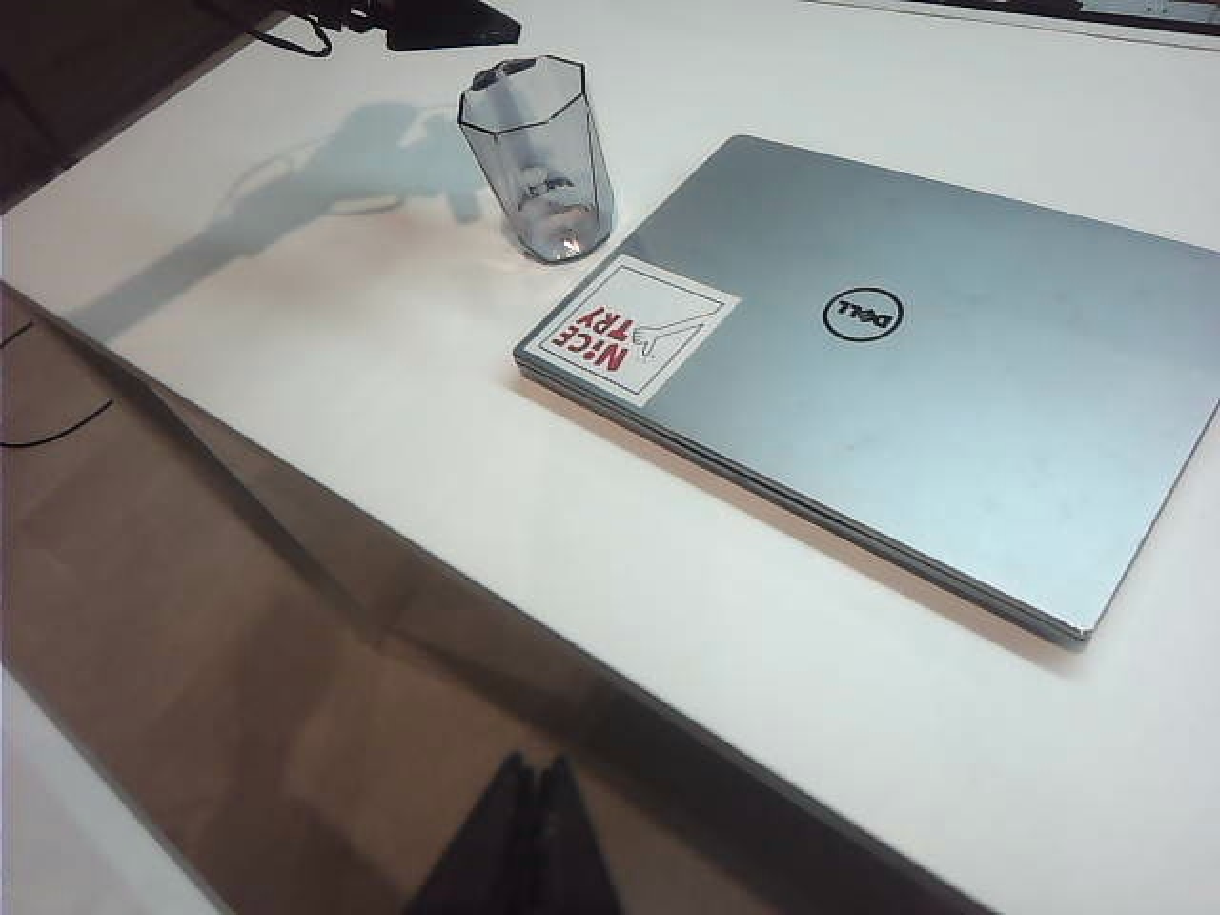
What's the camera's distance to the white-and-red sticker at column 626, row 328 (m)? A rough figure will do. 0.49 meters from the camera.
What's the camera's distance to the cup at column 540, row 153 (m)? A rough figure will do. 0.50 meters from the camera.
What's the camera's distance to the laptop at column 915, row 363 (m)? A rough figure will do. 0.43 meters from the camera.
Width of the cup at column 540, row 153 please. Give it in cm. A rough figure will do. 7 centimeters
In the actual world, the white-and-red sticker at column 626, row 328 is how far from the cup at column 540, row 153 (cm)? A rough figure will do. Roughly 11 centimeters.
